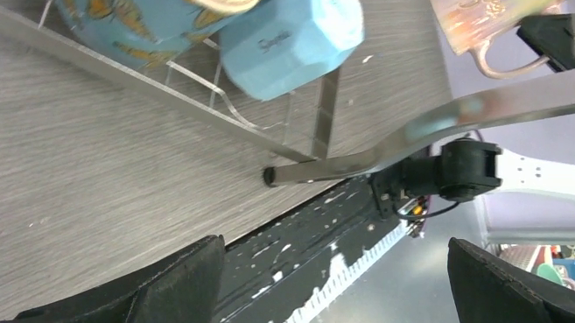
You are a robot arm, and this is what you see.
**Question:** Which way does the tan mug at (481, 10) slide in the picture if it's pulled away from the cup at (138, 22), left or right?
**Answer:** right

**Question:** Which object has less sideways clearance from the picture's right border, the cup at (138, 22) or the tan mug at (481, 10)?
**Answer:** the tan mug

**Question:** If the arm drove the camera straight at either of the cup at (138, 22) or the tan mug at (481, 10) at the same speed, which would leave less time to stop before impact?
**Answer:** the cup

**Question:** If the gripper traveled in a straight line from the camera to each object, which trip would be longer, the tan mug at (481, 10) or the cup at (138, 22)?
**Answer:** the tan mug

